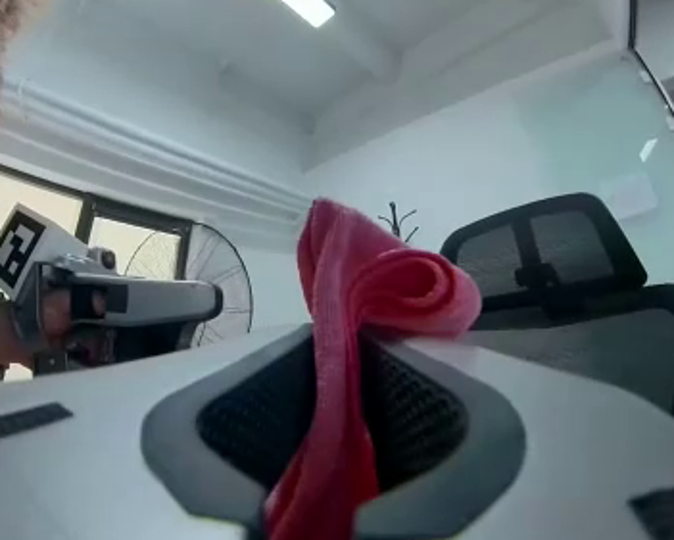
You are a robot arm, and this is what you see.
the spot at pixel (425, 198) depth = 7 feet
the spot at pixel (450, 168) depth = 6 feet
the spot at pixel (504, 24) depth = 5 feet
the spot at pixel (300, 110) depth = 10 feet
